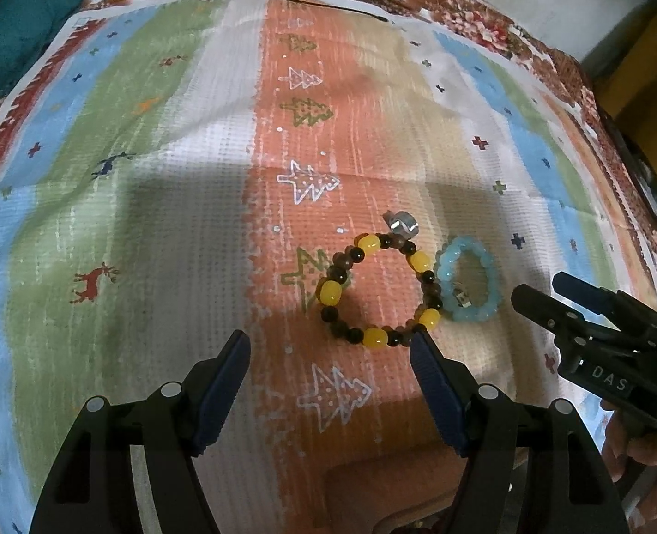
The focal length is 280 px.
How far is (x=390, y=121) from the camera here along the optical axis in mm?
231

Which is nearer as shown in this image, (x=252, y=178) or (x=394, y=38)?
(x=252, y=178)

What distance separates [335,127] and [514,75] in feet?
1.911

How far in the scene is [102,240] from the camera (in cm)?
13.5

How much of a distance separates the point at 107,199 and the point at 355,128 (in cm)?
19.7

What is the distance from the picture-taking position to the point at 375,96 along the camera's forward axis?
9.41 inches

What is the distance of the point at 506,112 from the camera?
0.327 metres

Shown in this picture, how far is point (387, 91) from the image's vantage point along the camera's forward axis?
0.248m

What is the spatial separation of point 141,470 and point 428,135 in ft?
1.100

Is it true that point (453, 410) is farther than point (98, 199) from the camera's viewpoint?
No

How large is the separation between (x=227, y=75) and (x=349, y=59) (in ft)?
0.469

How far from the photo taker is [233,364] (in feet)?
0.311

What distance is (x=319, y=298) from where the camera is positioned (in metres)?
0.162

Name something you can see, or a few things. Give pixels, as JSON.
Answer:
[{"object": "yellow-and-brown beaded bracelet", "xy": [378, 290]}, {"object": "silver ring", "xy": [401, 223]}]

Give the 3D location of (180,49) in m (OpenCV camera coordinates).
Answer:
(-0.163, -0.239, 0.211)

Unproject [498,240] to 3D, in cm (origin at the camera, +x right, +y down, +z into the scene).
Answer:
(14.9, -2.3, 21.6)

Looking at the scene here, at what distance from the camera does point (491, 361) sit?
0.573ft

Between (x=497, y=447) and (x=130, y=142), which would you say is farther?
(x=130, y=142)
